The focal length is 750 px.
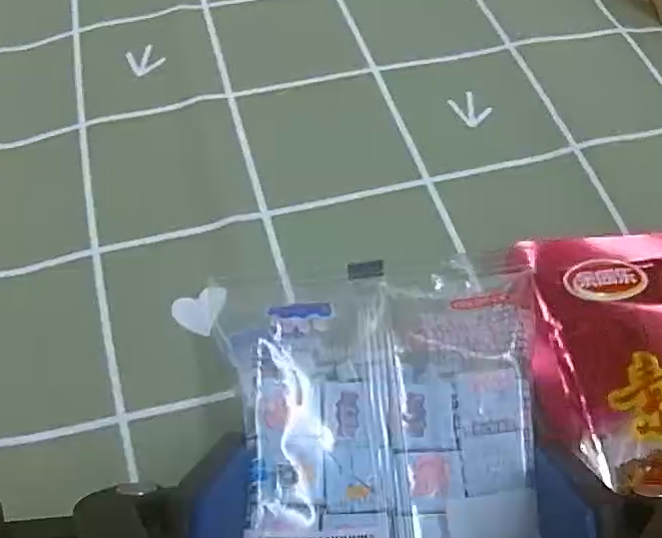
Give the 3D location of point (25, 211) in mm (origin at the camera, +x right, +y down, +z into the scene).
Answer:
(-89, -17, 204)

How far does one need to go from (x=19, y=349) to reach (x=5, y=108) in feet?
0.30

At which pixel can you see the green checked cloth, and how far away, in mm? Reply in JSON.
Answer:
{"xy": [85, 66], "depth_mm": 238}

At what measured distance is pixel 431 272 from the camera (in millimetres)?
196

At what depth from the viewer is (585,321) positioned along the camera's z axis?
6.86 inches

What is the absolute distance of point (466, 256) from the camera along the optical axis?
7.83 inches

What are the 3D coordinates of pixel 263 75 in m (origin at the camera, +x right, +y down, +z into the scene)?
(-0.022, -0.062, 0.236)

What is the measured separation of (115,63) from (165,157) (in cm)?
4.9

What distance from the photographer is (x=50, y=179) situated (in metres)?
0.21

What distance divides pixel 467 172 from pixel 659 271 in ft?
0.21

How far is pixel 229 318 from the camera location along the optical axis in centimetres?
18.7

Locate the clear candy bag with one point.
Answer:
(389,447)

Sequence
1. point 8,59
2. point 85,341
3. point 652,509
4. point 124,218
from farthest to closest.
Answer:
point 8,59 → point 124,218 → point 85,341 → point 652,509

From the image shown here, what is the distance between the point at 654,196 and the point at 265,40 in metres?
0.14

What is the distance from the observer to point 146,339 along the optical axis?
0.18 metres

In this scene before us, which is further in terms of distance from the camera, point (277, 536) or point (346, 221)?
point (346, 221)

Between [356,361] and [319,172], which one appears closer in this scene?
[356,361]

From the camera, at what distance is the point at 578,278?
0.18 metres

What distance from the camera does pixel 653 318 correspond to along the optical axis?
17.1 centimetres
